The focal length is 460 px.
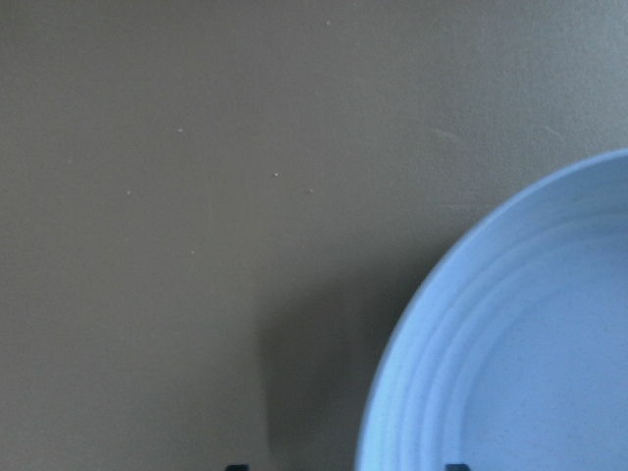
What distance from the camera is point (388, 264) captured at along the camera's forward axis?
0.17m

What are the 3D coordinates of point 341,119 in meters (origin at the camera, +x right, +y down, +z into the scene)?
(0.010, -0.045, 0.173)

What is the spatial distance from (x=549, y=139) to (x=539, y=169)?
0.042ft

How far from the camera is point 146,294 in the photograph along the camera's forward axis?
0.16 m

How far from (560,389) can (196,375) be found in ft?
0.45

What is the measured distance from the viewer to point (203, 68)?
168 mm

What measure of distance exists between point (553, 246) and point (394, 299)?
0.06m

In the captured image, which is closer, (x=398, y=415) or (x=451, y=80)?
(x=398, y=415)

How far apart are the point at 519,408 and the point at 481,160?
3.76 inches

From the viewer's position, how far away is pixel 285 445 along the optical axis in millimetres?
167

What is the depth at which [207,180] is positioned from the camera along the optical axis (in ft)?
0.55

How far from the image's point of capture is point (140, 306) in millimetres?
164

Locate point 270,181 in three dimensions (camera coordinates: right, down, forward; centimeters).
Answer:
(-1.6, -2.1, 16.9)

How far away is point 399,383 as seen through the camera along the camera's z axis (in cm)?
15.5

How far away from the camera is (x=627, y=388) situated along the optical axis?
0.577ft

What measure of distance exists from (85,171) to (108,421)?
0.09 metres

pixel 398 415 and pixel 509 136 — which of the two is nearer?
pixel 398 415

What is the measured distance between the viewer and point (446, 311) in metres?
0.16

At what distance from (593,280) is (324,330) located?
0.11 metres

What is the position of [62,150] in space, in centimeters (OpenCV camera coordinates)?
(-9.0, -3.1, 16.2)
